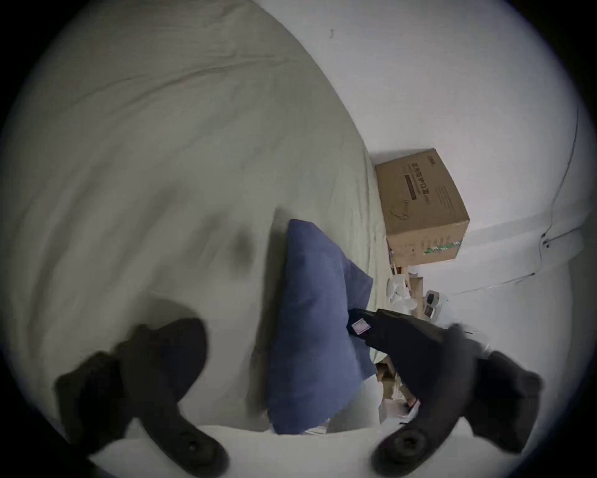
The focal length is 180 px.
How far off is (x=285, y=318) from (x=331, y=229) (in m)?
0.162

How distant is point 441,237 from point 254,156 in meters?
1.053

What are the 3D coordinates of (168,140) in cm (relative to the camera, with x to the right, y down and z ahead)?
(-8.7, -6.6, 8.4)

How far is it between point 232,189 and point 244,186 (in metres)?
0.014

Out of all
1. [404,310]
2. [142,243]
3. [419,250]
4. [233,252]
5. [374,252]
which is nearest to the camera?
[142,243]

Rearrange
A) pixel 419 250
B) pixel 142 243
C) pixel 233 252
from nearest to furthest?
pixel 142 243 → pixel 233 252 → pixel 419 250

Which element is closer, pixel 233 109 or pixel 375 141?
pixel 233 109

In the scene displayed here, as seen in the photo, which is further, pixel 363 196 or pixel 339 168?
pixel 363 196

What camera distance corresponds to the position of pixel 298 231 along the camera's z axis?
0.509 ft

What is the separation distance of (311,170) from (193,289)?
0.214 metres

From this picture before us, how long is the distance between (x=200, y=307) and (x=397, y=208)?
1045 mm

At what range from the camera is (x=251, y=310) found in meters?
0.122

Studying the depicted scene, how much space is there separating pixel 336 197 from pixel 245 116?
203 mm

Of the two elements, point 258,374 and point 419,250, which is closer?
point 258,374

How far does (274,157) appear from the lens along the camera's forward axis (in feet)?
0.576

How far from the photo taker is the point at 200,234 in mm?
101

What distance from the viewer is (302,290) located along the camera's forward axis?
13.6 cm

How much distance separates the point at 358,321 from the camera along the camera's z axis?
0.211 metres

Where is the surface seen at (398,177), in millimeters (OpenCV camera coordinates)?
(641, -400, 984)

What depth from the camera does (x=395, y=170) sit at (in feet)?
3.351

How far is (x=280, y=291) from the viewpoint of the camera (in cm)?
15.1

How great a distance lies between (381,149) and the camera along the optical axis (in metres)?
1.021

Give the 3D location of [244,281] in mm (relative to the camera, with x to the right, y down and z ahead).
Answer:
(-40, 30, 122)
